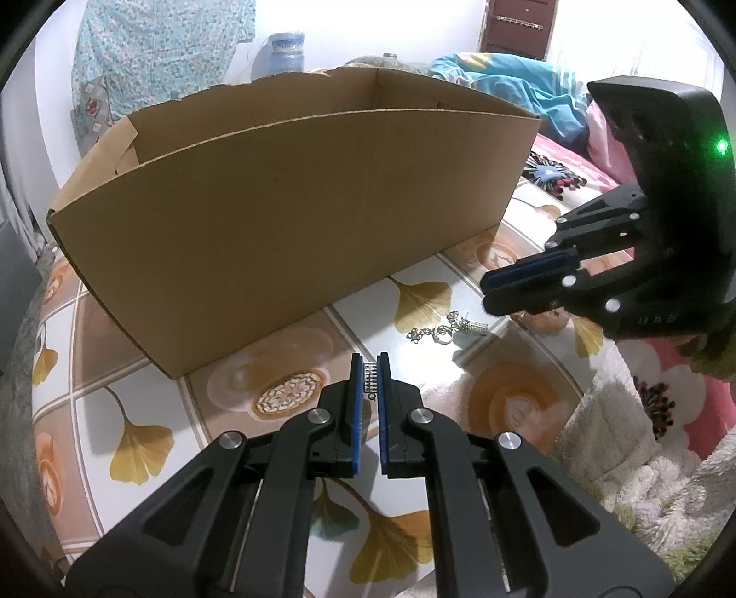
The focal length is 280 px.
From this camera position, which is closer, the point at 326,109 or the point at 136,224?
the point at 136,224

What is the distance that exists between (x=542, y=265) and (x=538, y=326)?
0.063 metres

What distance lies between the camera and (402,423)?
0.078m

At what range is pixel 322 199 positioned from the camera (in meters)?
0.107

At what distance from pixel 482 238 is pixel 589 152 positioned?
0.551 m

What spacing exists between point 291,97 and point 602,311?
0.318m

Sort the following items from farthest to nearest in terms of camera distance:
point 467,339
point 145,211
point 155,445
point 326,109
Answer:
point 326,109 > point 467,339 > point 155,445 > point 145,211

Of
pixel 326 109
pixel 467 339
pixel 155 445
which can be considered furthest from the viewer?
pixel 326 109

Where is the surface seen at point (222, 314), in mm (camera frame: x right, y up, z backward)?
(-68, -10, -117)

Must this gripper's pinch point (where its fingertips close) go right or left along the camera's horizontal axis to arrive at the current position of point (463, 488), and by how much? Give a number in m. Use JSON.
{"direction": "right", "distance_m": 0.021}

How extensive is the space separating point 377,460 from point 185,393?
0.344ft

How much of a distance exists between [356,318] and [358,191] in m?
0.076

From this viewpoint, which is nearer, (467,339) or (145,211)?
(145,211)

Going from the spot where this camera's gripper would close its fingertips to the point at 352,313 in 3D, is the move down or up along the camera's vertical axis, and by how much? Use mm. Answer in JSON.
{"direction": "up", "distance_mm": 23}

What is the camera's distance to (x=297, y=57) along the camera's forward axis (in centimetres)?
133.8

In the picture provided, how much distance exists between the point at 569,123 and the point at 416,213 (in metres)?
0.641

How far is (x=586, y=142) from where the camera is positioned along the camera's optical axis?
1.468ft

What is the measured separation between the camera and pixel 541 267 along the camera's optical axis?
0.128 m

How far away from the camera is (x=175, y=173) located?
0.063 meters

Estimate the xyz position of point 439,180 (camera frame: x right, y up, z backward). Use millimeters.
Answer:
(38, 61, -142)

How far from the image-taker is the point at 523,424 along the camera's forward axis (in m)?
0.126

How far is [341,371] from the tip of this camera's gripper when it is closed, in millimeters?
19

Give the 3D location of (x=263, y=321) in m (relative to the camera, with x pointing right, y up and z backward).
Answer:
(-0.056, -0.015, -0.139)

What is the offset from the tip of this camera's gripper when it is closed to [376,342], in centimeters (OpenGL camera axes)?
(0.4, 0.8, -2.4)

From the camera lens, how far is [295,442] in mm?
67

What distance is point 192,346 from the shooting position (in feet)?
0.384

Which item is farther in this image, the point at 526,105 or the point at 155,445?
the point at 526,105
